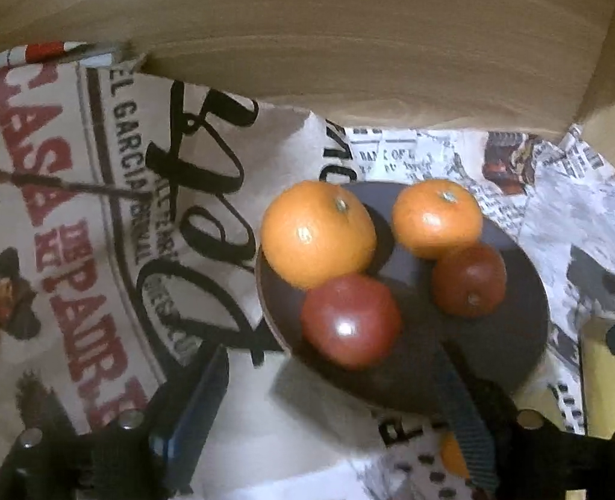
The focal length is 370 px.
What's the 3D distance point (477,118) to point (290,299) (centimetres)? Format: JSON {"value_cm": 29.7}
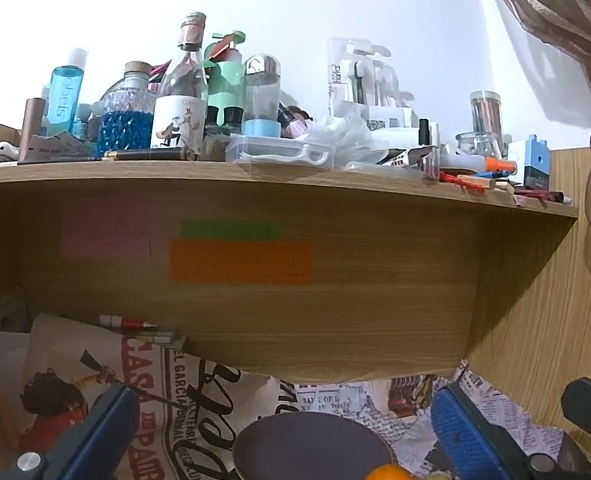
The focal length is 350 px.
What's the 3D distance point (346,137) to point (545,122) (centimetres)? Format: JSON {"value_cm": 39.2}
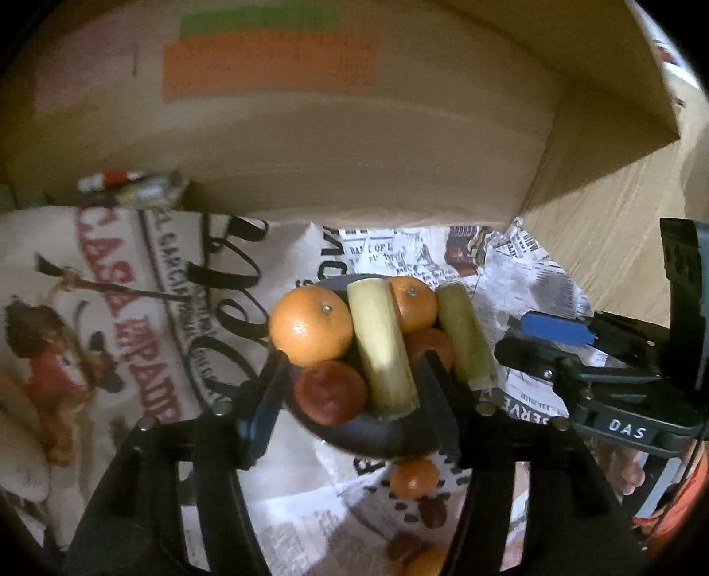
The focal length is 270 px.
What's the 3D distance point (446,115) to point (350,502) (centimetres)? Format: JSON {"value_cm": 38.7}
